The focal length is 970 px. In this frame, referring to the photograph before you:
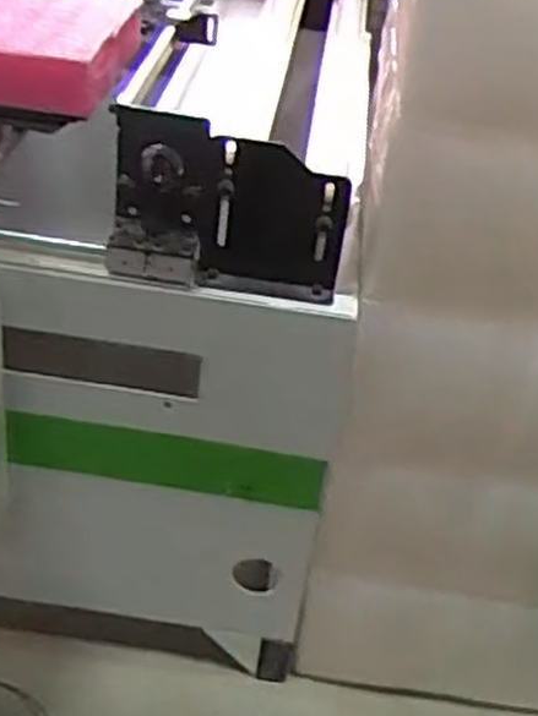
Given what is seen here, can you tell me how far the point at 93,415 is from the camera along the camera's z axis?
4.464 feet

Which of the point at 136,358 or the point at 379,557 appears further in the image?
the point at 379,557

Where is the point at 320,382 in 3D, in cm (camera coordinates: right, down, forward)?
(6.9, 3.3, 130.7)

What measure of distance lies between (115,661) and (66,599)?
0.451 ft

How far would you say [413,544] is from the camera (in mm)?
1490

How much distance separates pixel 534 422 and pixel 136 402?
1.775 feet

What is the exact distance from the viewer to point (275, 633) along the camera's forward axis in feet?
5.216

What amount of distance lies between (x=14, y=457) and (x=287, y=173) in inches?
23.37

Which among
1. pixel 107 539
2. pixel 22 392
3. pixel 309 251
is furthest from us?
pixel 107 539

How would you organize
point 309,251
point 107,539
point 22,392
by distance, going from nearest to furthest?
point 309,251 < point 22,392 < point 107,539

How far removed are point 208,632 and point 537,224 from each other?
0.850 meters

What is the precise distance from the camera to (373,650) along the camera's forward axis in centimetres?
161.7

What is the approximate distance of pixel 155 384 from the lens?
1.324 meters

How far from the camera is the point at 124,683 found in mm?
1596

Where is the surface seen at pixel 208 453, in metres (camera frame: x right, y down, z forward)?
(-0.085, 0.135, 1.387)

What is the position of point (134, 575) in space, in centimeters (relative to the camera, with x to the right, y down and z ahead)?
(-21.2, 34.2, 154.8)

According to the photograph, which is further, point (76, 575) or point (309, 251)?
point (76, 575)

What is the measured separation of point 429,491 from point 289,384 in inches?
10.96

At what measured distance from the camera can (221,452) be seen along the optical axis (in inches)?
54.29

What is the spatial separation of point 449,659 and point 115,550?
1.847ft

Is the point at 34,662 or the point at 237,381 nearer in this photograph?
the point at 237,381

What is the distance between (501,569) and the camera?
147.9cm

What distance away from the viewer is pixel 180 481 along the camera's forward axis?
1.426 meters
